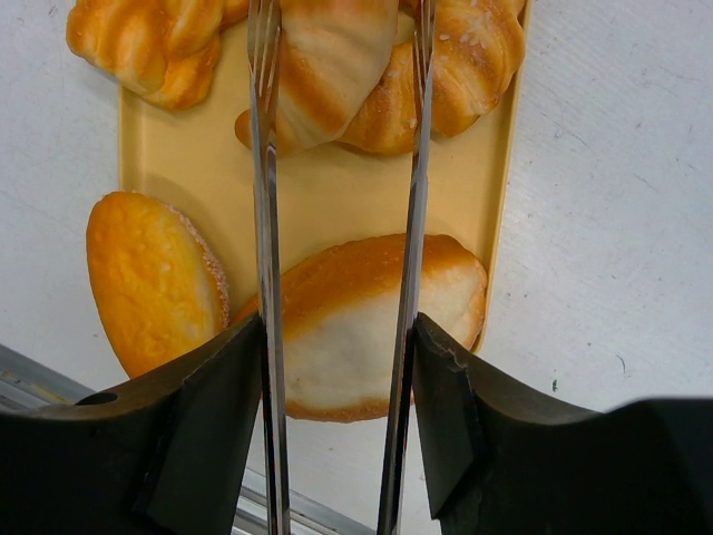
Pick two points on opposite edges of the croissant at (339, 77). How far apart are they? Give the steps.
Real size ≈ 4.3 cm
Endpoints: (279, 75), (379, 79)
Apparent size = sqrt((379 - 279)^2 + (79 - 75)^2) = 100 px
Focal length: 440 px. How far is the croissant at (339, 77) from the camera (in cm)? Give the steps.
Distance from the camera = focal length * real size / apparent size = 440 * 4.3 / 100 = 18.9 cm
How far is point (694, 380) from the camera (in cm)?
28.2
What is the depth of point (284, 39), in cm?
18.0
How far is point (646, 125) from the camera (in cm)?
25.4
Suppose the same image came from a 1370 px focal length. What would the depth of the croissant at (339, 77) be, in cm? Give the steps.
Distance from the camera = focal length * real size / apparent size = 1370 * 4.3 / 100 = 58.9 cm
